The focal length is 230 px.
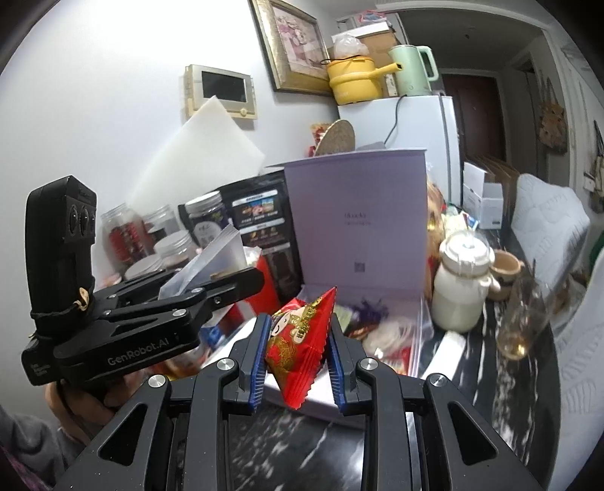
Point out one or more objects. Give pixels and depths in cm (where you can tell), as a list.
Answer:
- white fridge (415, 124): 73.5 cm
- white ceramic jar (461, 283): 27.1 cm
- dark marble table (302, 453): 21.6 cm
- lilac box (359, 227): 35.1 cm
- small cup (506, 267)
- red snack packet (302, 339): 9.0 cm

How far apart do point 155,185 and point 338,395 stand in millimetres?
485

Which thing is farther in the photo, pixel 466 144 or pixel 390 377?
pixel 466 144

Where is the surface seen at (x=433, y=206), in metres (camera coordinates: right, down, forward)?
(0.197, -0.075, 0.291)

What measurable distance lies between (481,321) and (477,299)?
10.1 centimetres

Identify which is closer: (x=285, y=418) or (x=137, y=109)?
(x=285, y=418)

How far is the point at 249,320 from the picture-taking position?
340mm

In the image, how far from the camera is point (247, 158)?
1.886ft

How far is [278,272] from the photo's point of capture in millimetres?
454

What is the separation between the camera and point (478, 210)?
22.66 inches

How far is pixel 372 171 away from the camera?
0.990 feet

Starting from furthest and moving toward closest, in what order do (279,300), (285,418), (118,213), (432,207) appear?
(279,300) → (118,213) → (432,207) → (285,418)

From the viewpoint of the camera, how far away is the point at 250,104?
55.8 cm

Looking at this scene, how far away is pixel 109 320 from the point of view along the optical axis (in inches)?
3.70

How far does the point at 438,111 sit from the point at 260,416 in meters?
1.071

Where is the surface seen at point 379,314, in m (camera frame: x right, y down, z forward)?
(0.150, 0.104, 0.396)

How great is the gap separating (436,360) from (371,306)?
162 millimetres

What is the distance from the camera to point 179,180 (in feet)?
1.425
